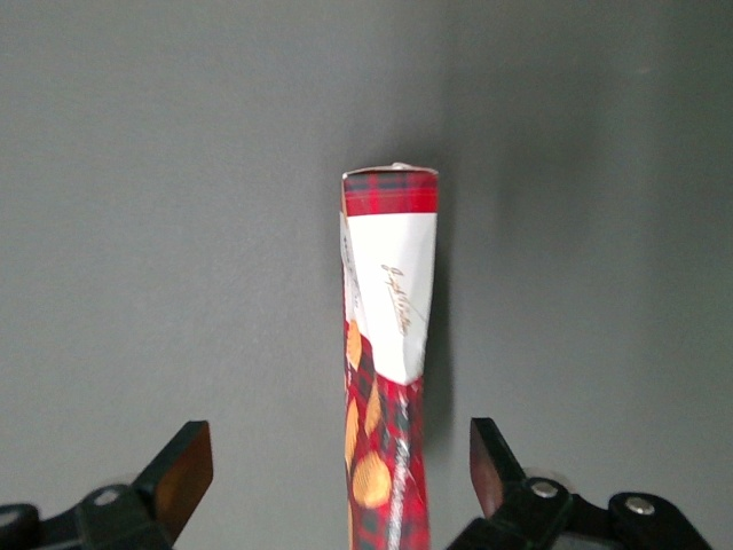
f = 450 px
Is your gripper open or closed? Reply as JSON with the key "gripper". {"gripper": "open"}
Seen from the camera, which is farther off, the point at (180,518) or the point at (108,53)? the point at (108,53)
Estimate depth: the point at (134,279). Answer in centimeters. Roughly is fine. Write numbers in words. twenty-nine centimetres
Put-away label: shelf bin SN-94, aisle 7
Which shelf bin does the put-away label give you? Bin SN-94
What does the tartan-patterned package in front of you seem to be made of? It seems to be made of thin printed cardboard.
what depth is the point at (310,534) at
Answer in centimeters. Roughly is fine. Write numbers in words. thirty-three centimetres
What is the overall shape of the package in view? It is a long, narrow rectangular box.
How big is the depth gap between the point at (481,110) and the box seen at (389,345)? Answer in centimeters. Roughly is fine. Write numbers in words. nine centimetres
